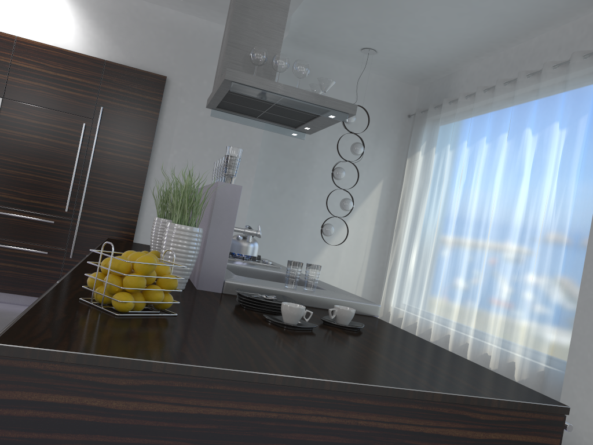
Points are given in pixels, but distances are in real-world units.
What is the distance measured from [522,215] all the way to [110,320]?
4135 mm

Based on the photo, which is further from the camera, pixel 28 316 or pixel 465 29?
pixel 465 29

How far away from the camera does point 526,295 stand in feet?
14.5

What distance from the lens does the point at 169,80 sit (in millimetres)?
5298

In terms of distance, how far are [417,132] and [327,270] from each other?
7.07ft

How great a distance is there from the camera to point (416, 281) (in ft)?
19.8

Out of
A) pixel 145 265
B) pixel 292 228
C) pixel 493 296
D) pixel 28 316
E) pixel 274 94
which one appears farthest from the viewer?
pixel 292 228

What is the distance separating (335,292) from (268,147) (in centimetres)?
427

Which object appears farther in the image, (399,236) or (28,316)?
(399,236)

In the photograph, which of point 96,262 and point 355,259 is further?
point 355,259

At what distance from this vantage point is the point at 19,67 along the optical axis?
15.9 ft

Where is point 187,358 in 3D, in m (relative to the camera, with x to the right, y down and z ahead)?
(-0.22, 0.27, 1.03)

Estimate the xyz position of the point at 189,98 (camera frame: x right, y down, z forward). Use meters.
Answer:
(-1.12, -1.30, 5.36)

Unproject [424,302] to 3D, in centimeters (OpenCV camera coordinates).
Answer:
(144, 90, 576)

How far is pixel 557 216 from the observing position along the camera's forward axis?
4209mm

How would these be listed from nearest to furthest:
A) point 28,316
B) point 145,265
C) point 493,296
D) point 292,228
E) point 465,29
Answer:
point 28,316 < point 145,265 < point 493,296 < point 465,29 < point 292,228

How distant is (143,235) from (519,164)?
3.74m

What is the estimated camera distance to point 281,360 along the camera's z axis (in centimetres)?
116

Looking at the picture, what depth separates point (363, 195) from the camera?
6904mm

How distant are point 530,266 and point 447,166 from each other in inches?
70.5

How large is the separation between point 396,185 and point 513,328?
2.98 m

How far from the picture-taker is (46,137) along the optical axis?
4922mm

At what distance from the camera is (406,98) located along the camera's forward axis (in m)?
7.05
